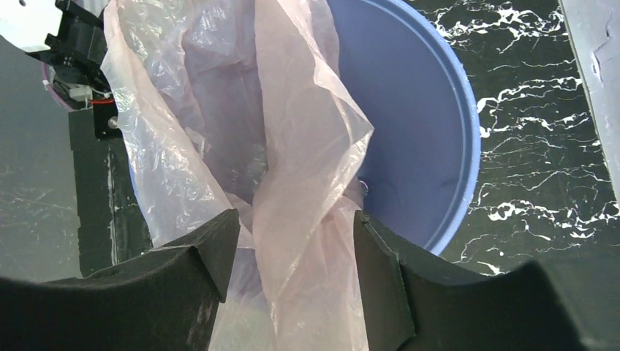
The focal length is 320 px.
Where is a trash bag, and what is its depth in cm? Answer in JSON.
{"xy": [208, 99], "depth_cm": 27.3}
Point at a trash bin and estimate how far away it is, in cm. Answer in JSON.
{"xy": [403, 76], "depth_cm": 27.3}
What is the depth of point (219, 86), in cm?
27.5
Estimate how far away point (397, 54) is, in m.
0.26
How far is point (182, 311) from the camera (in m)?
0.08
